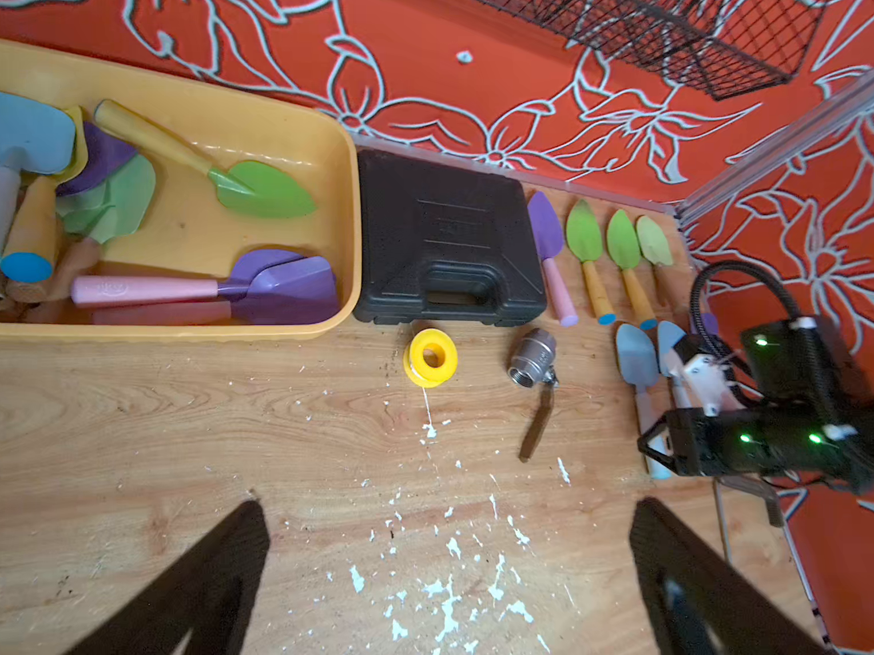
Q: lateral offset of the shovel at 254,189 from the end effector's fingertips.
left: 0.216 meters
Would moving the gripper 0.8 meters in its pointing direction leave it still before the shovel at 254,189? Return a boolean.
false
